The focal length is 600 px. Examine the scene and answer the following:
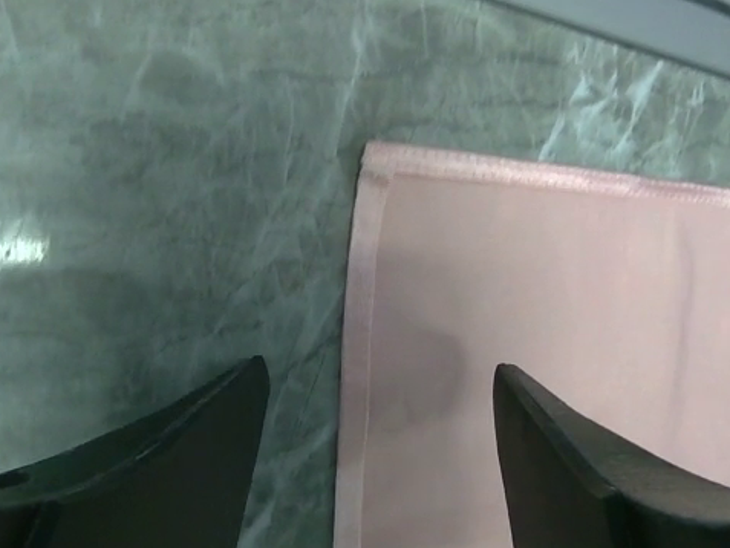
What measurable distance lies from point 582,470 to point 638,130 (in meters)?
0.154

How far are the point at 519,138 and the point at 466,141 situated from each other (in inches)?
0.75

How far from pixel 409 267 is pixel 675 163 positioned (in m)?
0.110

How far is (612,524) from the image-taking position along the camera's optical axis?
2.40 inches

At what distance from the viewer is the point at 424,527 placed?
7.03 inches

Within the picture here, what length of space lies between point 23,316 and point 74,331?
0.034 feet

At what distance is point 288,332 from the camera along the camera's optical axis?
0.518 ft

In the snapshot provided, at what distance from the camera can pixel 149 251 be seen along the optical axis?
0.470ft

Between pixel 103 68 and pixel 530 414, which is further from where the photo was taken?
pixel 103 68

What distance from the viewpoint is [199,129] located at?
0.477 feet

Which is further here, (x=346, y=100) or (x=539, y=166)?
(x=539, y=166)

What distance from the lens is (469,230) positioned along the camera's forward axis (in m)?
0.176

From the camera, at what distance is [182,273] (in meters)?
0.147

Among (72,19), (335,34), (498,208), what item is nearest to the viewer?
(72,19)

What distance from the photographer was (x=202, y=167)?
0.480ft

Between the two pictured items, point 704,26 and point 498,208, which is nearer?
point 498,208

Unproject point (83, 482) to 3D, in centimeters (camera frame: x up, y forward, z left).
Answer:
(-2.6, 7.4, 3.4)

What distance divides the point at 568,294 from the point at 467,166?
0.056 m

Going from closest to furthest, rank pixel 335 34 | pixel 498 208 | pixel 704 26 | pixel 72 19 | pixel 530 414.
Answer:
pixel 530 414, pixel 72 19, pixel 335 34, pixel 498 208, pixel 704 26

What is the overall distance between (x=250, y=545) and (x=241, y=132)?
10.7 centimetres

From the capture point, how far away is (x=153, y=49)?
0.460ft

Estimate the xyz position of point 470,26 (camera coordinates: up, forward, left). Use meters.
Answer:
(0.070, 0.170, -0.030)

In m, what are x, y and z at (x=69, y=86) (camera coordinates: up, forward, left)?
(0.040, 0.135, 0.064)
